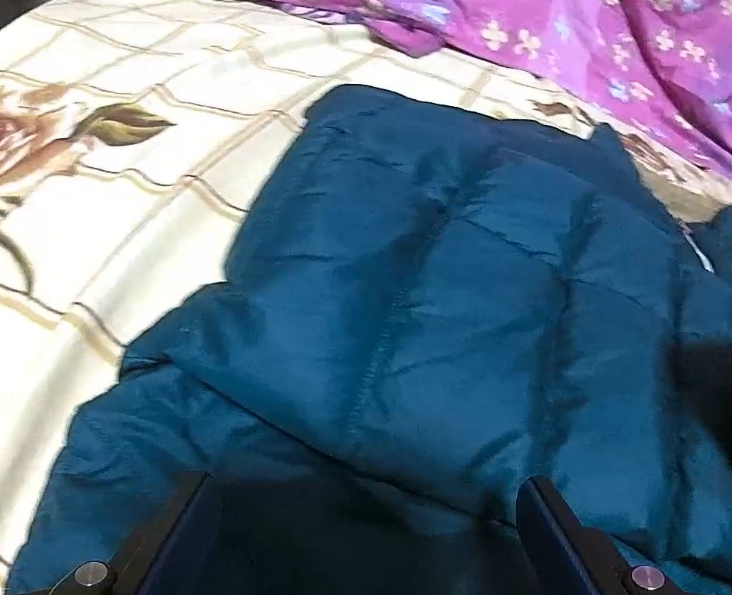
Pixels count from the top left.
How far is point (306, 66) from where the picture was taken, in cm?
The depth is 38.8 cm.
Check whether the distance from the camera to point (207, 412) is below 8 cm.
No.
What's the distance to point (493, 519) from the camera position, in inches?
About 5.3 in from the camera.
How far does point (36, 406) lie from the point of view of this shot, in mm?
148 mm.
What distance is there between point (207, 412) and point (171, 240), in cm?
10.5 cm or so.
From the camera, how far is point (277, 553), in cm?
That's 11.7 cm.
